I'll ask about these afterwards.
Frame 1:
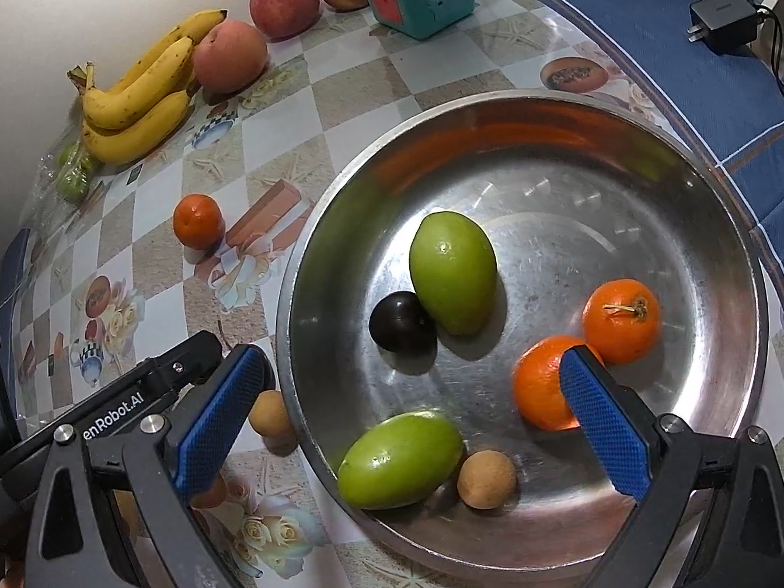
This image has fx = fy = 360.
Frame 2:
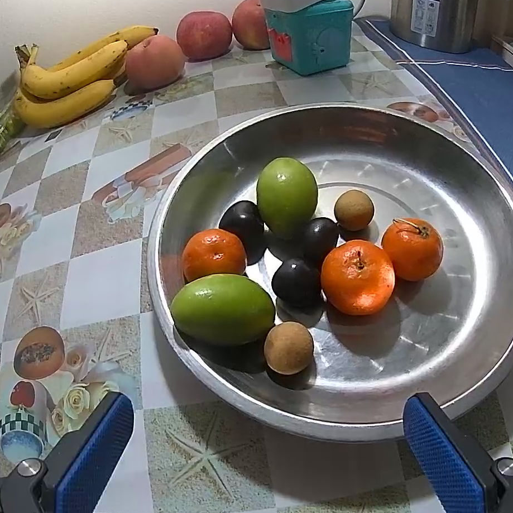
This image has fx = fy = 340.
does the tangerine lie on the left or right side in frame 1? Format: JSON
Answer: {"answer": "right"}
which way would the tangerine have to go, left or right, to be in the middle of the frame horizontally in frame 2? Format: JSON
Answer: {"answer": "left"}
